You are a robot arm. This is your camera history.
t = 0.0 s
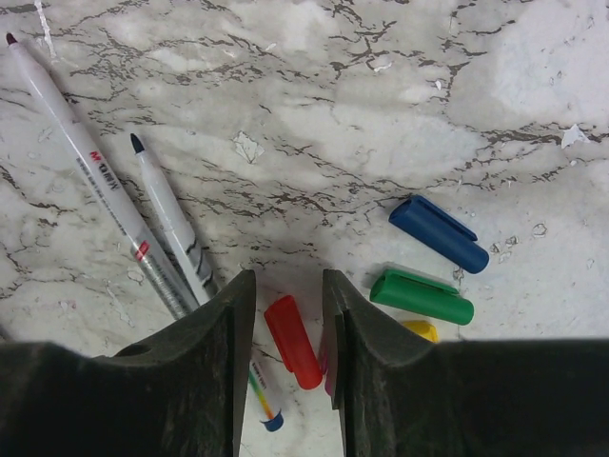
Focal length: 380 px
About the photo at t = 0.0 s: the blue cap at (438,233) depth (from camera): 5 inches
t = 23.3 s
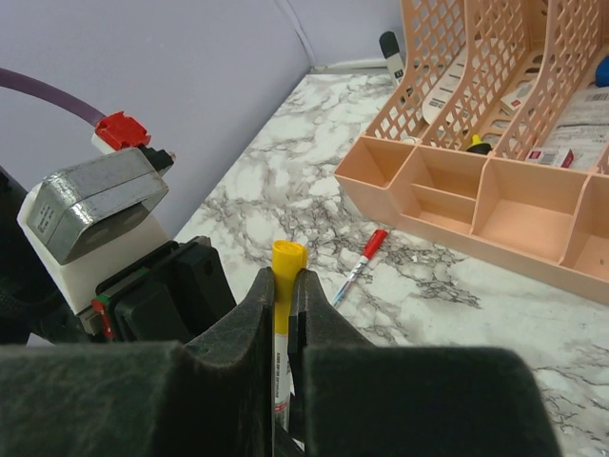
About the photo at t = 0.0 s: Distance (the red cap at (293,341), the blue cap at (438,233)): 3 inches
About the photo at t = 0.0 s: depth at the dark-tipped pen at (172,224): 5 inches
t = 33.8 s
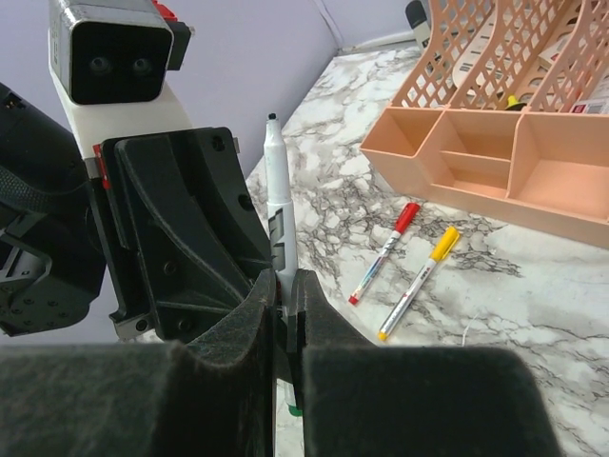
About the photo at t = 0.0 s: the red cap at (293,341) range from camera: 6 inches
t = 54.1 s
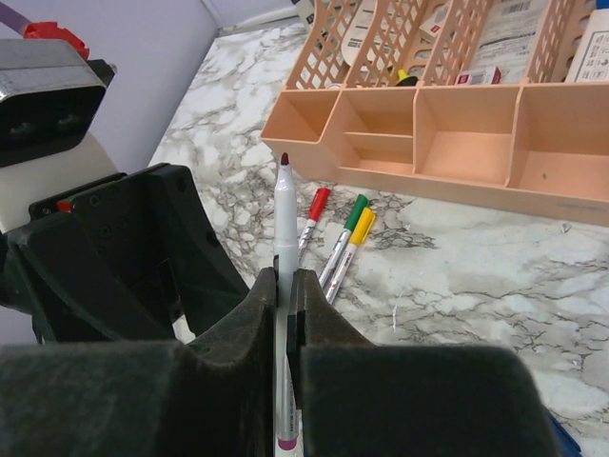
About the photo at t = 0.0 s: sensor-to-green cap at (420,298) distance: 6 inches
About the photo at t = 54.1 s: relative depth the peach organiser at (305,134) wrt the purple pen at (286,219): 13 inches
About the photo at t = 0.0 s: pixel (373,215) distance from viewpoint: 6 inches
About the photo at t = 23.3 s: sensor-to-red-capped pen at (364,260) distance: 18 inches
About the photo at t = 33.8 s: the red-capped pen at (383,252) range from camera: 17 inches
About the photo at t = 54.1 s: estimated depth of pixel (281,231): 5 inches
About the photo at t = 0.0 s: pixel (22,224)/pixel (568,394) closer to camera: pixel (568,394)
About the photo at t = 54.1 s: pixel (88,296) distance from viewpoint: 6 inches
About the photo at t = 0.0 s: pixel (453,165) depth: 6 inches
